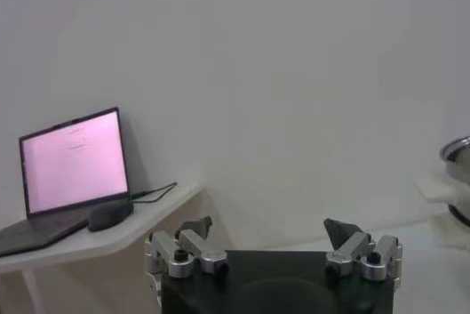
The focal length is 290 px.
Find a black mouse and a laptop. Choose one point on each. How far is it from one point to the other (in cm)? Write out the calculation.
Black mouse: pixel (109, 214), depth ≈ 55.9 cm
Laptop: pixel (72, 154), depth ≈ 79.9 cm
Difference in the image plane ≈ 25.3 cm
Depth difference = 79.9 - 55.9 = 24.0 cm
Distance = √(difference in the image plane² + depth difference²) = √(25.3² + 24.0²) = 34.9 cm
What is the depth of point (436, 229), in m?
0.38
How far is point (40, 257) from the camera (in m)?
0.48
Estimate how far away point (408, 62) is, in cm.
62.5
